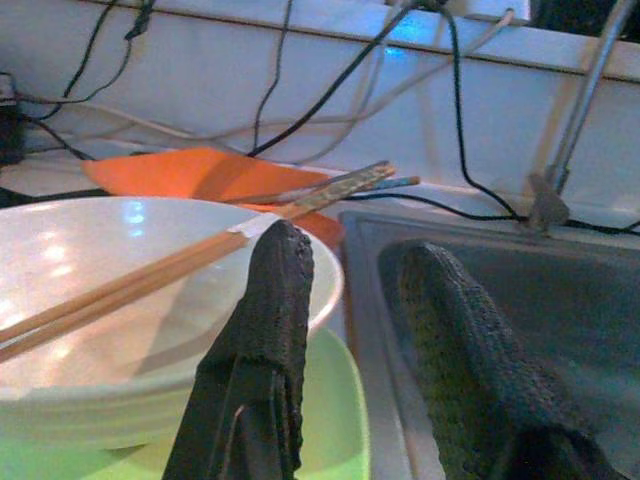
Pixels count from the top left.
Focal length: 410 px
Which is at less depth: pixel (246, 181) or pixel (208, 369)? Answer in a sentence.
Pixel (208, 369) is closer.
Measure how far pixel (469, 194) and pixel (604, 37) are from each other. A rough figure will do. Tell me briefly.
approx 22cm
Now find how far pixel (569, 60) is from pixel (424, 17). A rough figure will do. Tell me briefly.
Around 18cm, point to point.
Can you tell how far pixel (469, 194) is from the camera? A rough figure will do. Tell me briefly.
55cm from the camera.
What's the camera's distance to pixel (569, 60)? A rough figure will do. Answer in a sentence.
The depth is 48cm.
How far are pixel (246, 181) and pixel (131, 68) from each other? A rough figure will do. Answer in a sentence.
I get 23cm.
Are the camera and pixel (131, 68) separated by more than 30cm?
Yes
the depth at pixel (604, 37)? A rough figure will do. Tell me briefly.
Roughly 44cm.
